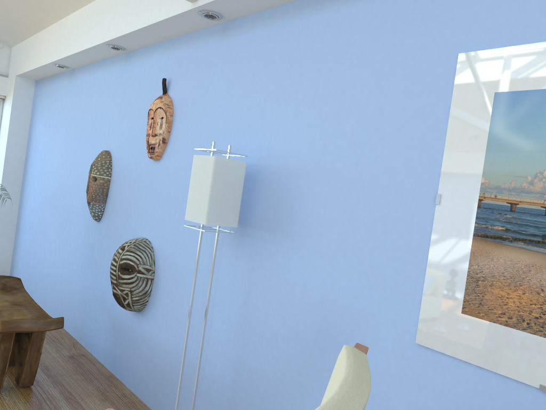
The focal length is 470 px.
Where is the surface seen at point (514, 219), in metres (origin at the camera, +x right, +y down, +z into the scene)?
(0.68, 0.04, 1.34)

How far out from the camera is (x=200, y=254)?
250 centimetres

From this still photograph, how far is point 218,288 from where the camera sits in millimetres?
2353

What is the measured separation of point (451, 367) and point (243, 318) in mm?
1015

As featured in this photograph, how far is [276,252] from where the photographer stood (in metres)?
2.06

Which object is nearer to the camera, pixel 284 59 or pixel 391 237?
pixel 391 237

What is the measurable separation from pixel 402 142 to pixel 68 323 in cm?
323

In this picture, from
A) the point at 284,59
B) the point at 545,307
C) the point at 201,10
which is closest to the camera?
the point at 545,307

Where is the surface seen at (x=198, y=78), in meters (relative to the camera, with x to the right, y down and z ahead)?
(-0.42, -0.72, 2.68)

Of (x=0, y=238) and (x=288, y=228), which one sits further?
(x=0, y=238)

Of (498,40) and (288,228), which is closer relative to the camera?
(498,40)

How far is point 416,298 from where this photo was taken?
1548mm

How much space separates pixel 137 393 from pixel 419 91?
2377mm

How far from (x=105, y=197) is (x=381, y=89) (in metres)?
2.40

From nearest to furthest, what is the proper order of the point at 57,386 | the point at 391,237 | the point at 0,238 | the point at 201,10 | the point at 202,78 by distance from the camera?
the point at 391,237 → the point at 201,10 → the point at 202,78 → the point at 57,386 → the point at 0,238

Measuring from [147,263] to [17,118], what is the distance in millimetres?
3331

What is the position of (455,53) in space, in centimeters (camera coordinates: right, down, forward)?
(59, -49, 153)

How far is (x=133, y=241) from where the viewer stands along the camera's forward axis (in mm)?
2910

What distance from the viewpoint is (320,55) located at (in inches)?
77.9

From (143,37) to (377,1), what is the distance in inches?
69.8

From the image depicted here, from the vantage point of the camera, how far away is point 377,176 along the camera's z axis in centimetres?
171

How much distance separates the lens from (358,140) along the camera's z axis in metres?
1.79

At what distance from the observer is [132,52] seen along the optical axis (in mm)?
3382
